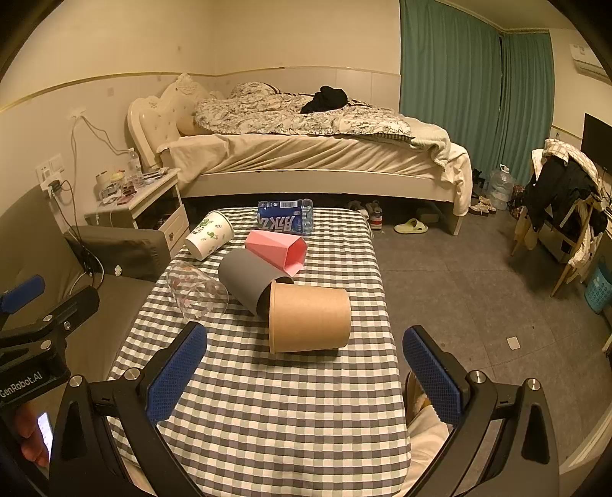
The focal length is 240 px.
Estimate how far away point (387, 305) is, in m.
1.01
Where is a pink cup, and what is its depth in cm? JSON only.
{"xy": [281, 250], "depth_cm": 36.6}
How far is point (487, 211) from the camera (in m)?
1.70
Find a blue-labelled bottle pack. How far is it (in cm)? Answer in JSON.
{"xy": [285, 221], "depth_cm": 46.2}
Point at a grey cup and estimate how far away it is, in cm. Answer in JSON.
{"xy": [247, 279], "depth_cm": 30.6}
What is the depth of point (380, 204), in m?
1.63
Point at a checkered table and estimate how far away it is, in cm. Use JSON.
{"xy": [275, 405], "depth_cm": 23.0}
